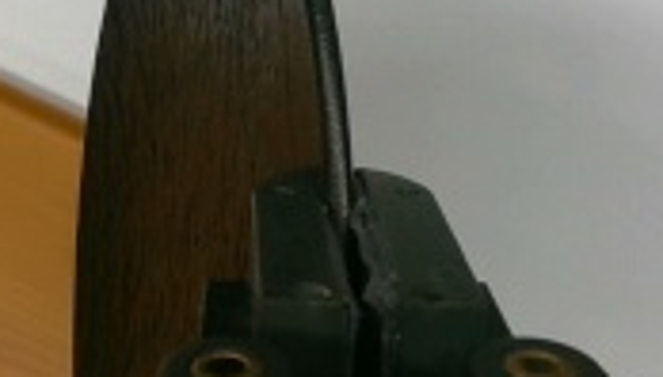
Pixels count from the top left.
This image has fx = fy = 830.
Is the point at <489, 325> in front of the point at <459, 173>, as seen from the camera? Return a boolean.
True
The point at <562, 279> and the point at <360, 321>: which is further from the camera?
The point at <562, 279>.
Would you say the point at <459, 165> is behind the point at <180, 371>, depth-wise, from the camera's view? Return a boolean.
True
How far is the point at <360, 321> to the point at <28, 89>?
28.7 centimetres.
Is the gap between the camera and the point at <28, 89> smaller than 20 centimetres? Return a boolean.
False
